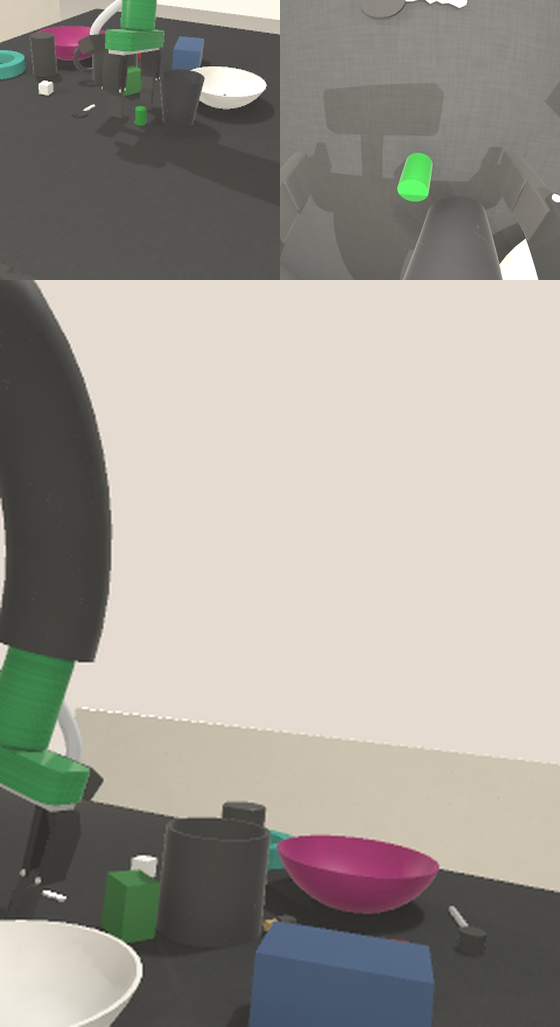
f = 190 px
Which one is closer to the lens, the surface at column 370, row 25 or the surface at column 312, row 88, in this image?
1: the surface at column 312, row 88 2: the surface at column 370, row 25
2
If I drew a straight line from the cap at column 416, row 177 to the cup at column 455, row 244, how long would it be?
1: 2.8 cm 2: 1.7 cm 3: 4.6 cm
3
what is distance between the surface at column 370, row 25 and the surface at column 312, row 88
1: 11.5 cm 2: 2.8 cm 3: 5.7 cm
3
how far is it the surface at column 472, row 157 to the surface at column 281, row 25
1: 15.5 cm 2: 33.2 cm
1
